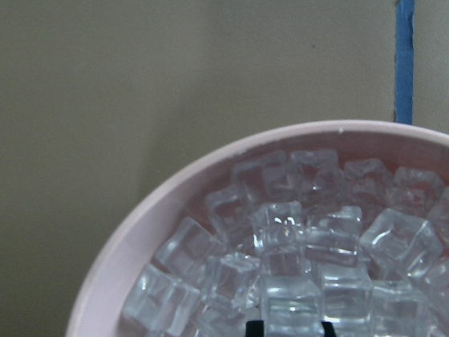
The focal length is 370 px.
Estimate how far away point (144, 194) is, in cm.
22.5
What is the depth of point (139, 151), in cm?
22.3
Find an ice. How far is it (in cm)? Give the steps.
Location: (399, 241)
Edge pixels: (382, 265), (424, 220)
Size in the image = sqrt((424 - 382)^2 + (265 - 220)^2) = 62 px
True size ≈ 2.7 cm
Distance = focal length * true size / size in the image = 370 * 2.7 / 62 = 16.1 cm
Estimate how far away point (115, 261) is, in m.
0.13
